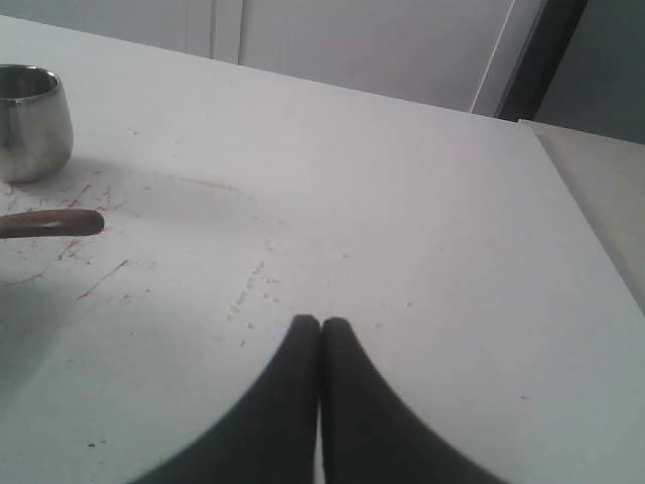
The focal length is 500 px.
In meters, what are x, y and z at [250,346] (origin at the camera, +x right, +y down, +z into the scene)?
(-0.045, 0.080, 0.315)

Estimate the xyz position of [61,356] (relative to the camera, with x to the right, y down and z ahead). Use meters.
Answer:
(-0.148, 0.078, 0.287)

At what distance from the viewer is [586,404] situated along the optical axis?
0.32 metres

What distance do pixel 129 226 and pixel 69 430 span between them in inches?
6.64

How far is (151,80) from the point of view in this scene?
61.9 centimetres

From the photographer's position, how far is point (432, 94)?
3.841 feet

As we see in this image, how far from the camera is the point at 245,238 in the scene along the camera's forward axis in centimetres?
40.1

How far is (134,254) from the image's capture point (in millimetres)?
363

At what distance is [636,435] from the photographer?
1.001ft

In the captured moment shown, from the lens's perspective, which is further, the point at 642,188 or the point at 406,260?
the point at 642,188

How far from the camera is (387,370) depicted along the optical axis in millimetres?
317

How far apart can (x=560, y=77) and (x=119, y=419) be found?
1.08 meters

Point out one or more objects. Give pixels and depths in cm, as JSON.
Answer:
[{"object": "cup", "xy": [30, 121], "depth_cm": 37.3}]

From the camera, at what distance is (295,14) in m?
1.08

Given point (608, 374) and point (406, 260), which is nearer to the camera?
point (608, 374)

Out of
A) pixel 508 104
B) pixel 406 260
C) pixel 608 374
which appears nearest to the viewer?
pixel 608 374

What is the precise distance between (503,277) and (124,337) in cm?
29.3

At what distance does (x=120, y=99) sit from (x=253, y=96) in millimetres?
158
